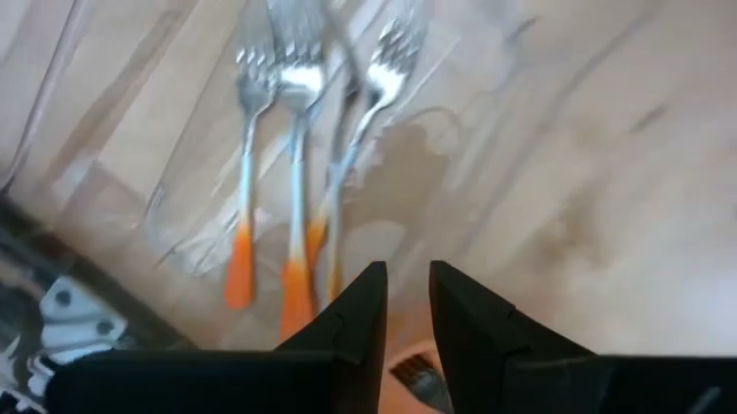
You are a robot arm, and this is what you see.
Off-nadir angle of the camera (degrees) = 11°
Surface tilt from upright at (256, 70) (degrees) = 89°
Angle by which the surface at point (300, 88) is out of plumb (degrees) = 89°
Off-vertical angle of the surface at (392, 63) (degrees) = 89°
